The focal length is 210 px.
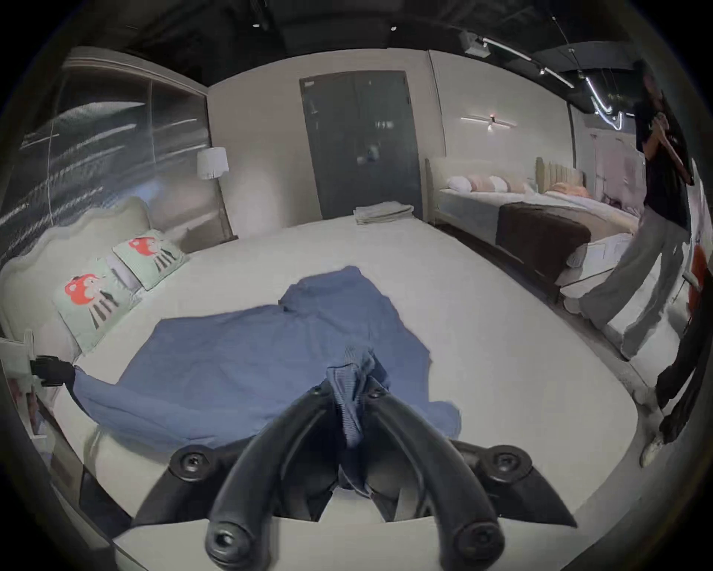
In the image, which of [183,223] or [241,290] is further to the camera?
[183,223]

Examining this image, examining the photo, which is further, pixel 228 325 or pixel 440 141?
pixel 440 141

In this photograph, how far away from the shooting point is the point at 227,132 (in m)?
2.03

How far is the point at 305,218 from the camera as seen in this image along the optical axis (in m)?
2.77

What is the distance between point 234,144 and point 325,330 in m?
3.13

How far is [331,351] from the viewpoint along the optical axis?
1.037ft

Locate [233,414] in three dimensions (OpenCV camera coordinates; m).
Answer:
(-0.170, 0.175, 0.223)

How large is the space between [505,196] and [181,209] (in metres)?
3.39

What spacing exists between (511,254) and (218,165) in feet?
9.40

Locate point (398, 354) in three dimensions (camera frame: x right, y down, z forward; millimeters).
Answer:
(62, 100, 296)

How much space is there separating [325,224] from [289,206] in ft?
6.00

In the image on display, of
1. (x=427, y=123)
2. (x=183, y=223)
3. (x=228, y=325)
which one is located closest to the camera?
(x=228, y=325)

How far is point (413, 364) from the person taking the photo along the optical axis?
27.8 centimetres

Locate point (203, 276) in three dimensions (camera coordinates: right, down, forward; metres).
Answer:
(-0.654, -0.044, 0.746)

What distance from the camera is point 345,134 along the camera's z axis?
228.5cm

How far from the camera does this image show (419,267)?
21.33 inches

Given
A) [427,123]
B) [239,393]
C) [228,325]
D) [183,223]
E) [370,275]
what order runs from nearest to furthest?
[239,393] < [228,325] < [370,275] < [183,223] < [427,123]

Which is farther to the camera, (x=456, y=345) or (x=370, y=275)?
(x=370, y=275)

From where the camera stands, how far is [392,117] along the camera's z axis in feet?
7.24

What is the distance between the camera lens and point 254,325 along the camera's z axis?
1.312 ft

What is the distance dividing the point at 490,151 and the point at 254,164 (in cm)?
348.2

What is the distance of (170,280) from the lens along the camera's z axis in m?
0.82

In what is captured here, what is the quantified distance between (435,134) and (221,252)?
298.8cm
